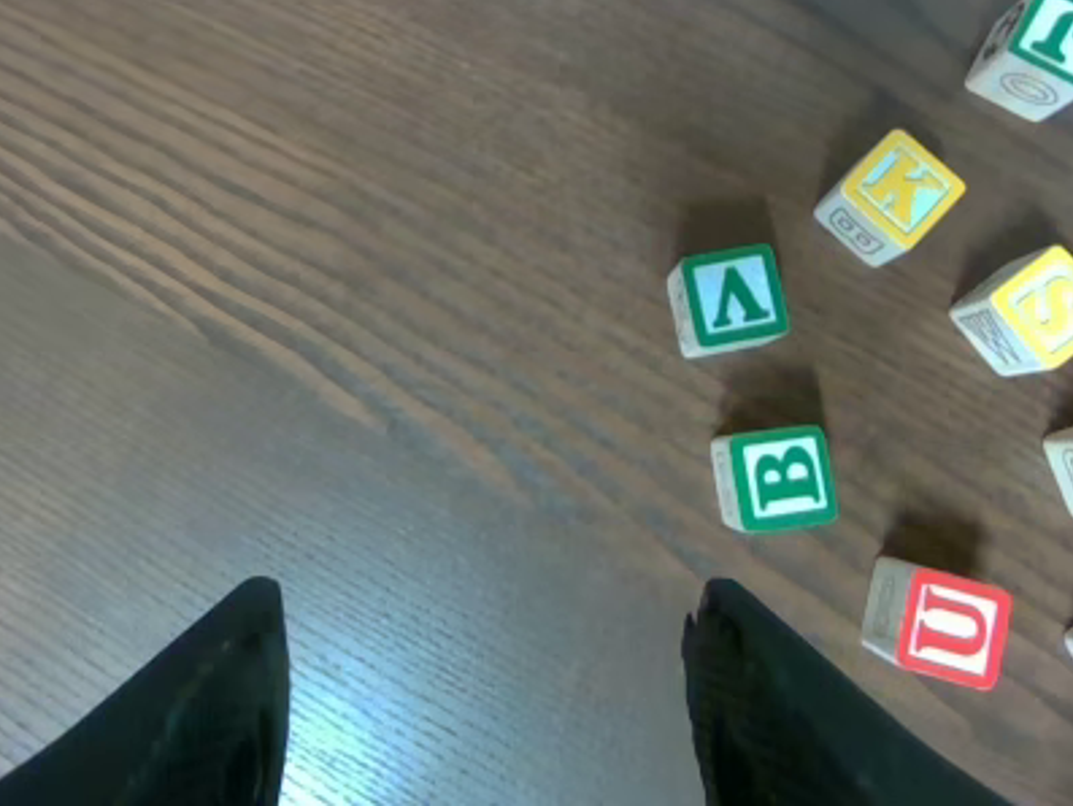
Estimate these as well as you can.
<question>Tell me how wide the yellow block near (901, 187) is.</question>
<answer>3 cm</answer>
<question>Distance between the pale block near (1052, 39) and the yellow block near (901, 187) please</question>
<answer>7 cm</answer>
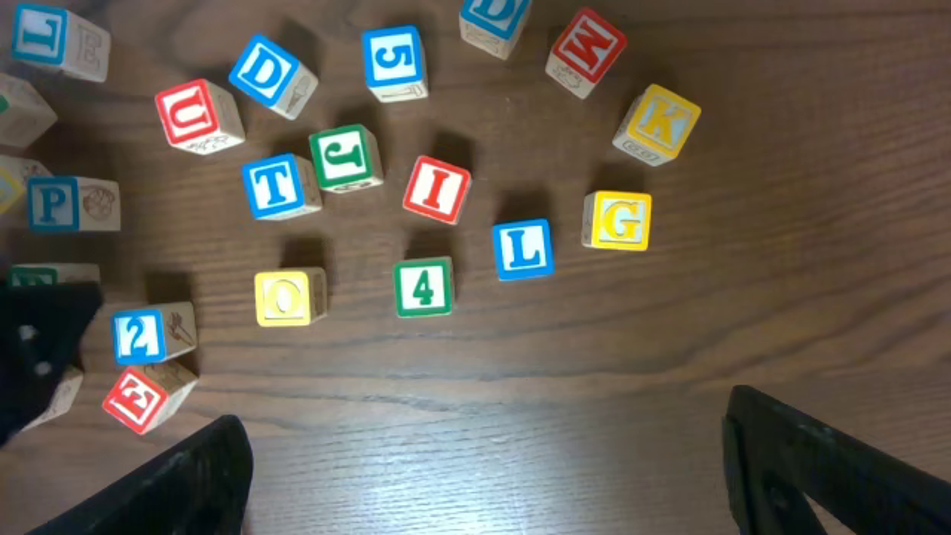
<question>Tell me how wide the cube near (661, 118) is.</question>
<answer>3 cm</answer>
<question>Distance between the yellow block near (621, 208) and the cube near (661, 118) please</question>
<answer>5 cm</answer>
